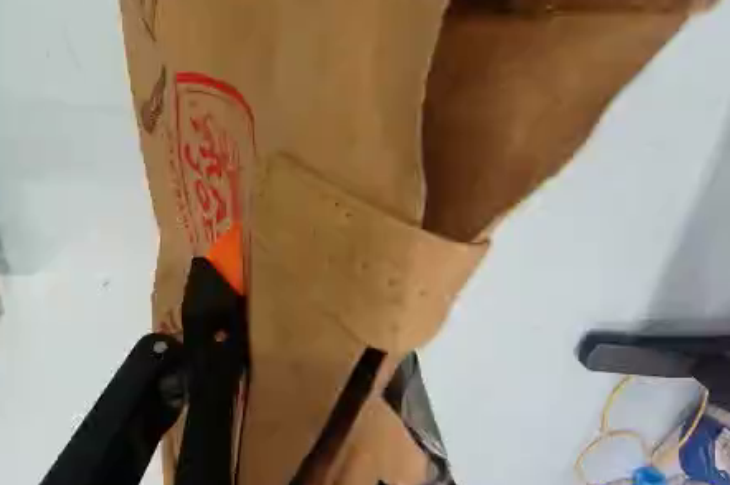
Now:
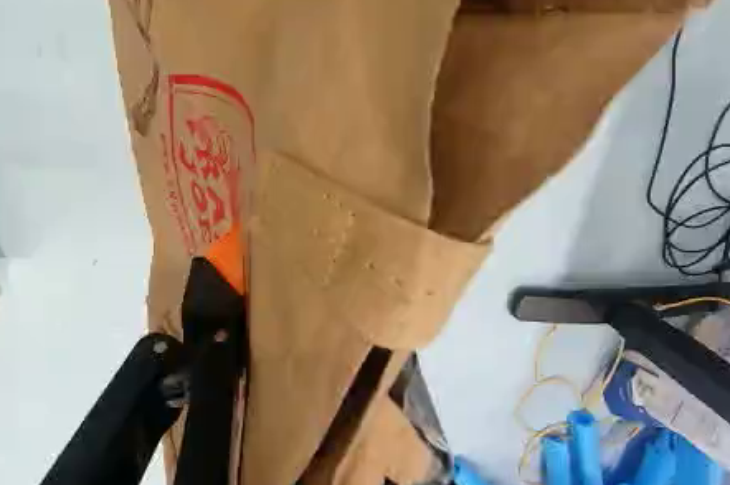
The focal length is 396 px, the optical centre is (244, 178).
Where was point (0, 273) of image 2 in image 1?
[4, 292]
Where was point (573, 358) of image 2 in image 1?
[647, 412]
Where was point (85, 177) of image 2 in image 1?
[95, 191]
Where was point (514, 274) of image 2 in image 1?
[585, 316]
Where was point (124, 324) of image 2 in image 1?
hidden
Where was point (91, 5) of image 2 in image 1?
[103, 0]
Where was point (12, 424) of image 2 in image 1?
[19, 445]
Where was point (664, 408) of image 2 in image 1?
out of view
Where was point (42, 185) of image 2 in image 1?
[49, 199]
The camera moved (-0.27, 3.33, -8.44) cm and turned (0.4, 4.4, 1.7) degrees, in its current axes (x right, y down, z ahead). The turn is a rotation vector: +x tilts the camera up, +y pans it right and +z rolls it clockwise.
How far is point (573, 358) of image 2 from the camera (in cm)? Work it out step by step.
Match in image 1: (647, 412)
Lens distortion: too large to triangulate
Depth by eye ≈ 91.4 cm
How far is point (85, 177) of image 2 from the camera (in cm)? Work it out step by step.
Match in image 1: (95, 191)
Lens distortion: small
With the camera's turn undone = (95, 191) rotated by (-0.4, -4.4, -1.7) degrees = (60, 199)
Parallax in x = 60 − 85 = -25 px
Pixels from centre = 60 − 244 = -184 px
Depth = (focal length × move right − pixels from centre × move ahead) ÷ parallax = (396 × (-0.27) − (-184) × (-8.44)) ÷ (-25) = (-106.92 − 1552.96) ÷ (-25) = -1659.88 ÷ (-25) = 66.4 cm
